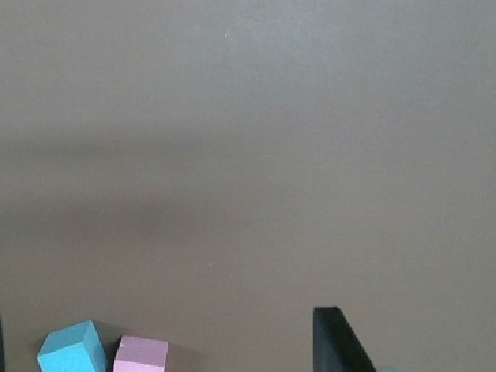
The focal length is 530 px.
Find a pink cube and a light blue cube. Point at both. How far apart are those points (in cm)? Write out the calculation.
Pink cube: pixel (141, 360), depth ≈ 62.1 cm
Light blue cube: pixel (71, 359), depth ≈ 61.2 cm
Offset in the image plane ≈ 8.0 cm
Depth offset = 62.1 - 61.2 = 0.9 cm
Total distance = sqrt(offset in the image plane^2 + depth offset^2) = sqrt(8.0^2 + 0.9^2) = 8.1 cm
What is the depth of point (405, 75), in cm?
62.4
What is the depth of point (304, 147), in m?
0.637
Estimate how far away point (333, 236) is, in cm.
64.8
